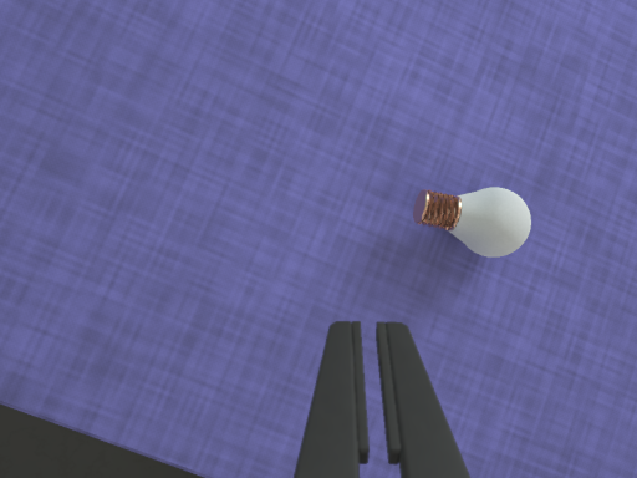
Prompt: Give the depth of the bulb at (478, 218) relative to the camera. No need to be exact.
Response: Around 23 cm.

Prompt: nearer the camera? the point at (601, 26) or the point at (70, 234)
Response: The point at (70, 234).

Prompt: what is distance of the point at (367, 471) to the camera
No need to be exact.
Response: Around 24 cm.

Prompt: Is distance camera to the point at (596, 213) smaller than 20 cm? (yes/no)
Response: No.

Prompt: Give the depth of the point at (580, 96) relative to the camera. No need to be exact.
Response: Around 27 cm.

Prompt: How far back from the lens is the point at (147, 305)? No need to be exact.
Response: Around 23 cm.

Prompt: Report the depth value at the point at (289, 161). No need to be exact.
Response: Around 24 cm.

